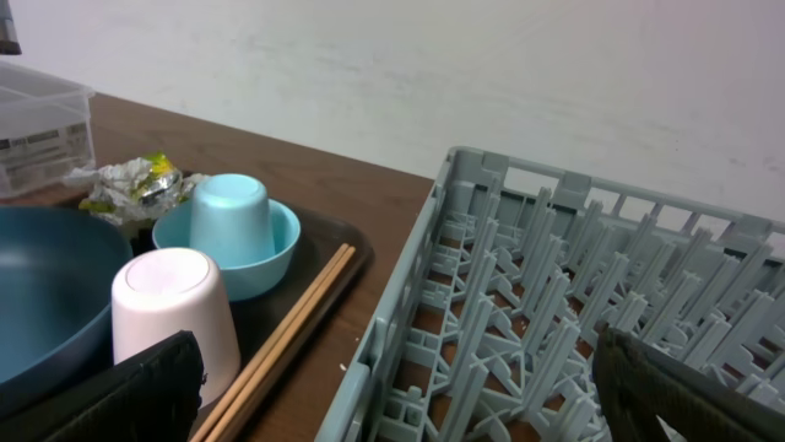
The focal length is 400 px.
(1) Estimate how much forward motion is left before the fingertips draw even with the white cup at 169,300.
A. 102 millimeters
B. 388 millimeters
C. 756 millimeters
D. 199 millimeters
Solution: A
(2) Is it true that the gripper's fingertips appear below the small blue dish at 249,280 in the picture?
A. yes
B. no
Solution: A
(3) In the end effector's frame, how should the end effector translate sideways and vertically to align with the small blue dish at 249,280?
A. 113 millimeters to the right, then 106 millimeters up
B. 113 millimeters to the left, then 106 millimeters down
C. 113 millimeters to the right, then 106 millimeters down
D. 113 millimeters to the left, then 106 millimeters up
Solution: B
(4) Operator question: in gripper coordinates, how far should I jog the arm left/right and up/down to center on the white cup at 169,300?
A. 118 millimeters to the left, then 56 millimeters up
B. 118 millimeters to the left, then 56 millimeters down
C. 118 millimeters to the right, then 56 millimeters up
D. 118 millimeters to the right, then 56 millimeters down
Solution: B
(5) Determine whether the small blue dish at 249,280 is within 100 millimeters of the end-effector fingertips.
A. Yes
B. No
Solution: B
